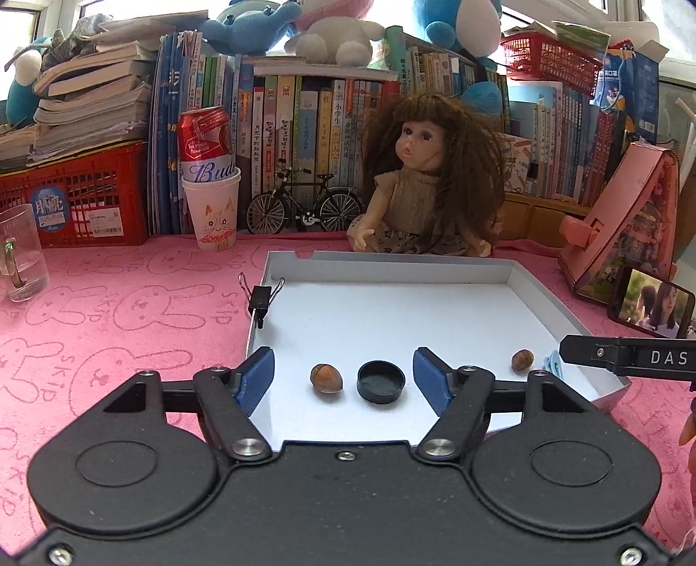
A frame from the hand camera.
To get the doll sliding toward the binder clip, which side of it do I hit, right or left, camera view? Answer in JSON.

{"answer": "right"}

Suppose someone insists the binder clip is not closer to the camera than the doll. Are they right or wrong? Answer in JSON.

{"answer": "wrong"}

In the camera image, the doll is present on which side of the binder clip: right or left? Answer in JSON.

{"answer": "right"}

